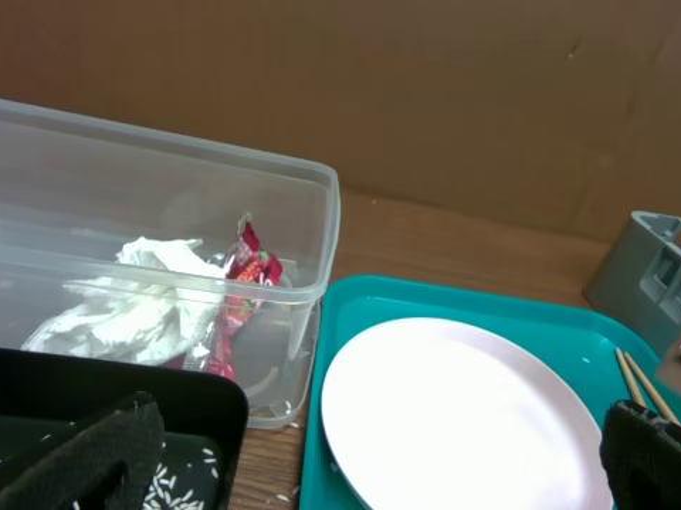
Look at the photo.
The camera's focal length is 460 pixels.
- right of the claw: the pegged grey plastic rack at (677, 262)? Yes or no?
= yes
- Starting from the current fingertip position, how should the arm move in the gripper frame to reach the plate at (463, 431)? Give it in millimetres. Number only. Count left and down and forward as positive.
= -52, 164, 150
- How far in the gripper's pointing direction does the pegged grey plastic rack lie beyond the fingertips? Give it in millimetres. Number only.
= 302
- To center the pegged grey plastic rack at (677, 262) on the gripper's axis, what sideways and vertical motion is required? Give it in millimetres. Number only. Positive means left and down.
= -267, 117
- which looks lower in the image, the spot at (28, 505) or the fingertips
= the spot at (28, 505)
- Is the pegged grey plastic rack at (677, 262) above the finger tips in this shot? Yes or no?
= yes
